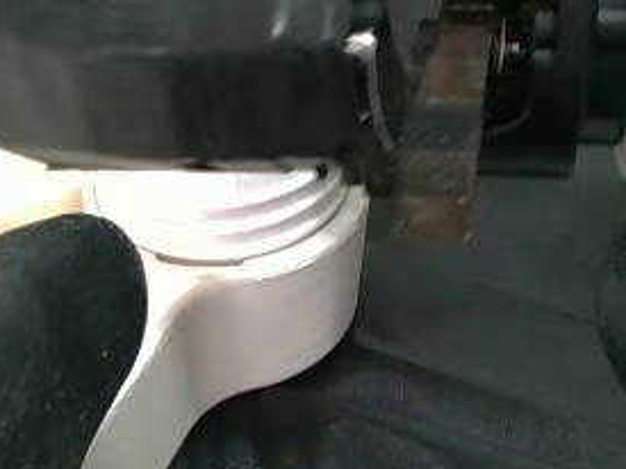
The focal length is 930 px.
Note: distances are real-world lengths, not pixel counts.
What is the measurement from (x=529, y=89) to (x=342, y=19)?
3.0 centimetres

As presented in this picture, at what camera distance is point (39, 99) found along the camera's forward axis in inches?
4.28

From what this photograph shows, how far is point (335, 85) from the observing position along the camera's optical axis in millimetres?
102

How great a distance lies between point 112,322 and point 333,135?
1.36 inches

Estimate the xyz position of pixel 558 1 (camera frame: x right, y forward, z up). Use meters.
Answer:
(0.030, 0.111, 0.028)

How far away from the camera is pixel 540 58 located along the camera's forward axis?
0.378 feet

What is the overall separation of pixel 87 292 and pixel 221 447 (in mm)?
130

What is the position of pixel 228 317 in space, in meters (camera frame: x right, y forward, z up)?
(-0.017, 0.183, -0.017)

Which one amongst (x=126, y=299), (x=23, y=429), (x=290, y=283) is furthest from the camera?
(x=290, y=283)

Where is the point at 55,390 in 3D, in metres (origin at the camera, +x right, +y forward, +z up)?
(-0.021, 0.075, -0.013)

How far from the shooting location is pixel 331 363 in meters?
0.223

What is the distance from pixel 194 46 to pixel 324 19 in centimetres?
1.4

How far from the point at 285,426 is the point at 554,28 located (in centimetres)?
12.6

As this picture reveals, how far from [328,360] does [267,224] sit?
0.062 m

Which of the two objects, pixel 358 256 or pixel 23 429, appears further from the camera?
pixel 358 256

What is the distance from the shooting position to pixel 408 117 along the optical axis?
0.108 metres

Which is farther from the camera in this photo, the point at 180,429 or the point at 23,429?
the point at 180,429

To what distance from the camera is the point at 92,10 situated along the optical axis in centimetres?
10.4

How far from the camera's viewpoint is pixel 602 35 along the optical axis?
0.113m

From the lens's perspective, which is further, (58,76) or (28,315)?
(58,76)

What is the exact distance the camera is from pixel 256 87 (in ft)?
0.333

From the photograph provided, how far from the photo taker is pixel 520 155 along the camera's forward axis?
12.8 cm

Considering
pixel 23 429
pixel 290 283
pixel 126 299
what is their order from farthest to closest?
pixel 290 283
pixel 126 299
pixel 23 429
